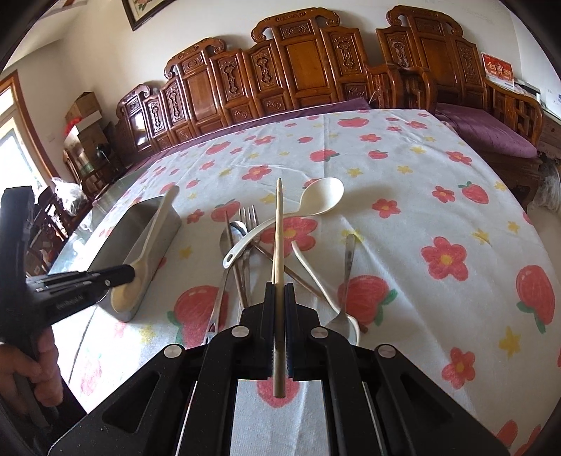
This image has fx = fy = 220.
(1) How far away does point 315,194 sit from the point where this was shot?
A: 5 in B: 11 in
Solution: B: 11 in
(2) Is distance camera to point 370,162 smaller than 20 in?
A: Yes B: No
Solution: A: Yes
(3) Measure how much further back point 335,146 is relative to point 345,255.
A: 4 in B: 7 in
Solution: B: 7 in
(4) Would you say point 139,225 sits under 36 in away from the camera?
A: Yes B: No
Solution: A: Yes
(5) Point 237,309 is how far from the camera?
A: 1 in B: 2 in C: 8 in D: 4 in
Solution: C: 8 in
(6) Could you estimate how far point 301,218 is from the camera?
A: 6 in B: 2 in C: 11 in D: 3 in
Solution: C: 11 in
